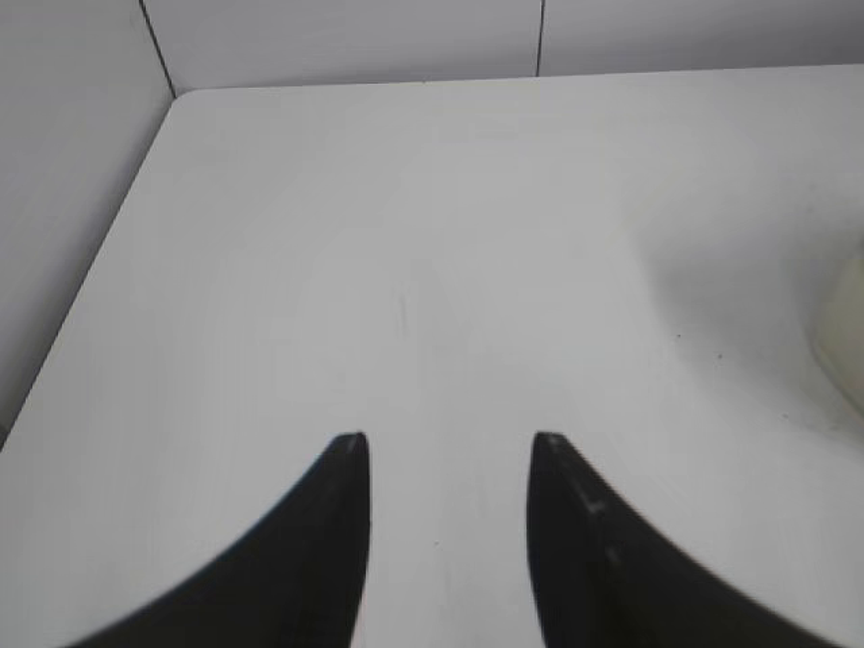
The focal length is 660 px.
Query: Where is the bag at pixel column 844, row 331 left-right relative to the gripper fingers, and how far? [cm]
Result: right 24.2
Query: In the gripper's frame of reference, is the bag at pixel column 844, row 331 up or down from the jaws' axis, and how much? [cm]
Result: down 8.7
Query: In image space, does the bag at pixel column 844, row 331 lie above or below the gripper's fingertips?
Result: above
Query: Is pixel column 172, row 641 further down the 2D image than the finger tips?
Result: yes
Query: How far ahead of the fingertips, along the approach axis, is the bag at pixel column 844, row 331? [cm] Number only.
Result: 26.7
